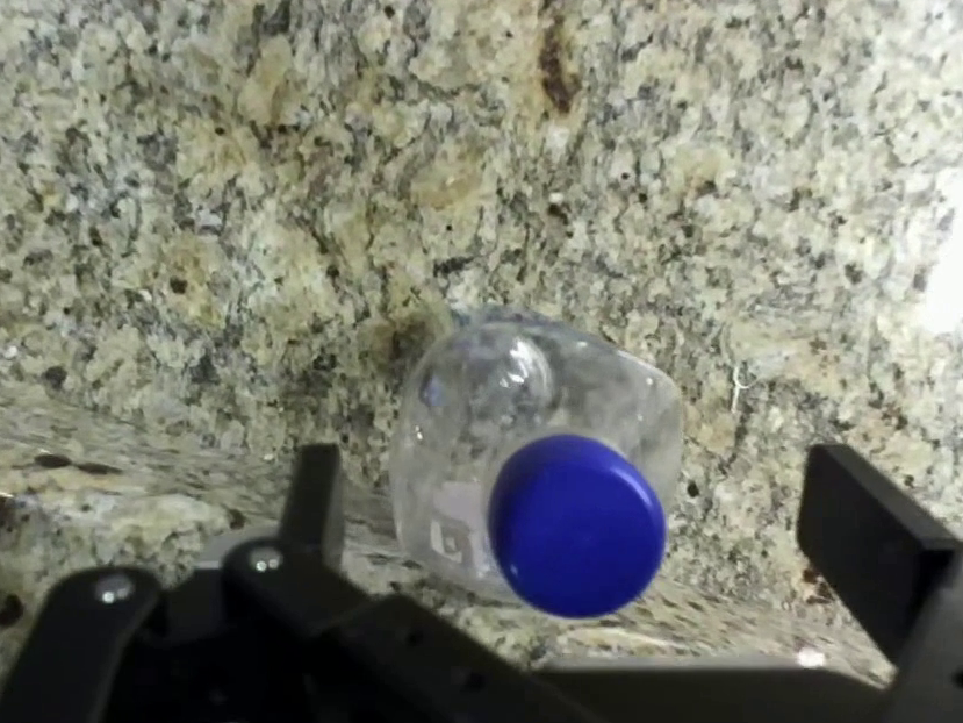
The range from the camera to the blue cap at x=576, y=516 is 145 millimetres.
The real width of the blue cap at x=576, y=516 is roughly 29 millimetres.
